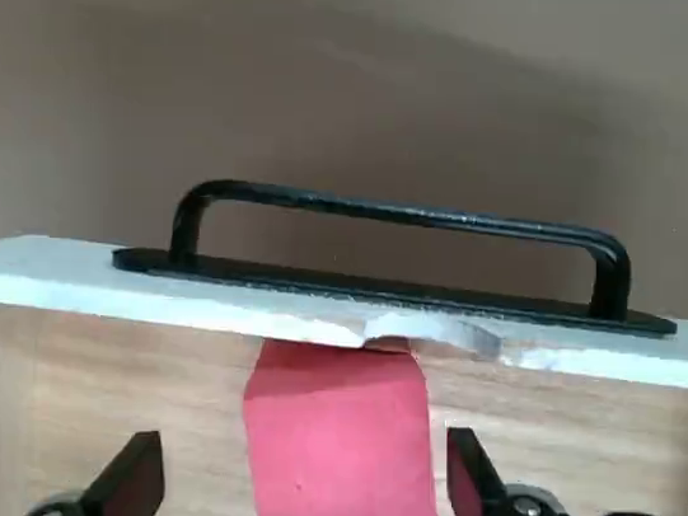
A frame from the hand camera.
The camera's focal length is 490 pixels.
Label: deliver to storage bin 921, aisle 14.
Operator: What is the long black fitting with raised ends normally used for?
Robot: It is a handle, used for gripping something to pull or lift it.
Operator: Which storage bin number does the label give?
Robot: The label gives storage bin 921.
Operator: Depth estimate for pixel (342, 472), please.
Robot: Approx. 15.8 centimetres.
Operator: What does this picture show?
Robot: A black handle is fixed to a chipped white board, with a pinkish-red object below it between two dark gripper fingers and a light wood-grain surface behind.
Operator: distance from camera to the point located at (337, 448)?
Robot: Approx. 15.7 centimetres.
